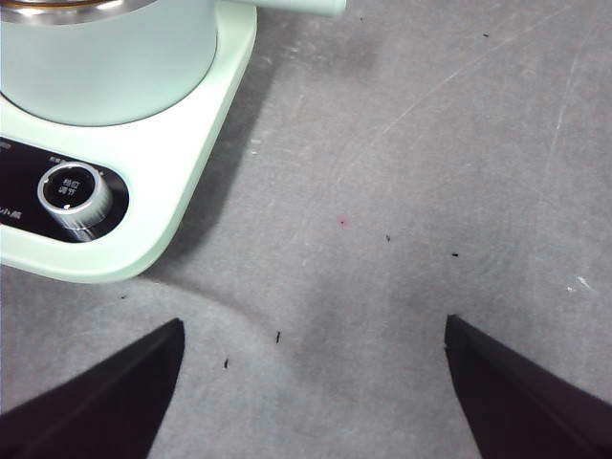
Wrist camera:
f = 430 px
> As seen in this image, should the gripper go up or down to move toward the small steamer @ (104,62)? Format: JSON
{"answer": "up"}
> The small steamer @ (104,62) is the goal: which vertical direction on screen gets the chrome dial @ (74,196) there? Format: JSON
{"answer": "up"}
> Are the robot's fingers to the right of the chrome dial @ (74,196)? Format: JSON
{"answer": true}
> To keep away from the small steamer @ (104,62), should the gripper head left or head right? Format: JSON
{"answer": "right"}
